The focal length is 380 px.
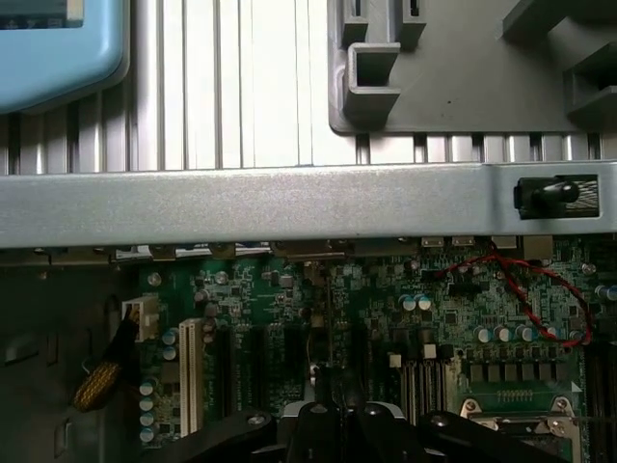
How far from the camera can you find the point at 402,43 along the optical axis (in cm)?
25.2

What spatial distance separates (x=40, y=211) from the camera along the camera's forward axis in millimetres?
84

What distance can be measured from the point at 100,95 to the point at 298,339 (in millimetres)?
212

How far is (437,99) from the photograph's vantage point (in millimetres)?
254

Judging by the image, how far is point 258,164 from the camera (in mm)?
257

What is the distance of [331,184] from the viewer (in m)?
0.084

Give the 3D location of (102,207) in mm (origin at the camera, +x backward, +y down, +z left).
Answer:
(-84, -6, 46)

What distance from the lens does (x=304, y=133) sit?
0.848 feet

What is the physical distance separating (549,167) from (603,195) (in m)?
0.014

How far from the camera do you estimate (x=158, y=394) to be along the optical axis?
9.07 inches

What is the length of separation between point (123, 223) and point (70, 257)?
0.057 m

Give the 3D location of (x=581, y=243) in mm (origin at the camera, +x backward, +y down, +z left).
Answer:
(-236, 5, -172)

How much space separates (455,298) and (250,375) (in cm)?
13.5

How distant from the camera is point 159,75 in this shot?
259 millimetres

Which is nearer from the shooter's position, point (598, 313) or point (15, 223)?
point (15, 223)

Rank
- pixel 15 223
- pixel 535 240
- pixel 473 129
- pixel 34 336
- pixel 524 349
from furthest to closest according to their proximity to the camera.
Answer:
1. pixel 473 129
2. pixel 524 349
3. pixel 535 240
4. pixel 34 336
5. pixel 15 223

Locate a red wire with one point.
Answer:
[540,280]

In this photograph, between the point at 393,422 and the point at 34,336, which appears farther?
the point at 34,336
